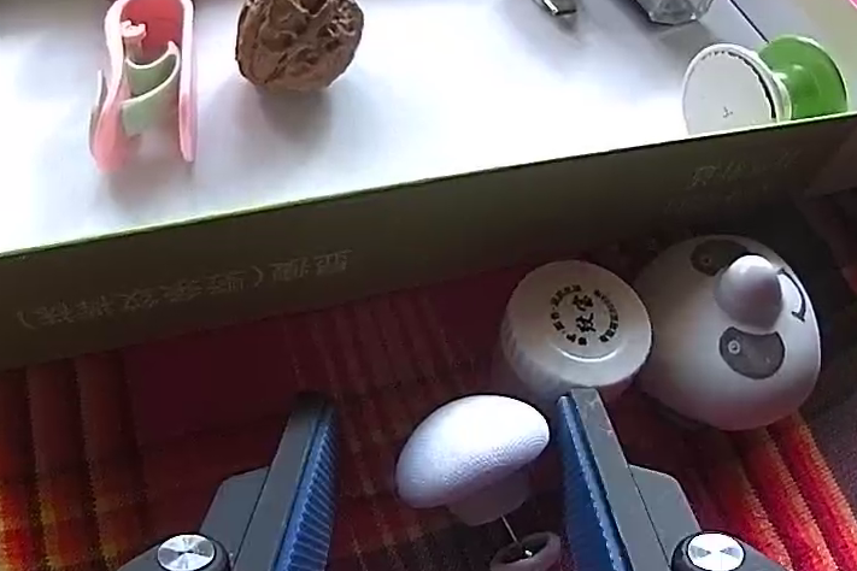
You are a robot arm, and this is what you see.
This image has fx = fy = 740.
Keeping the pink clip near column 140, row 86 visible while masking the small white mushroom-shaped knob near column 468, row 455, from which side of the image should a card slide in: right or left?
right
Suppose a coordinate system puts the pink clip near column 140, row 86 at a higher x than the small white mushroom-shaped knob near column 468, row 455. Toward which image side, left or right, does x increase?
left
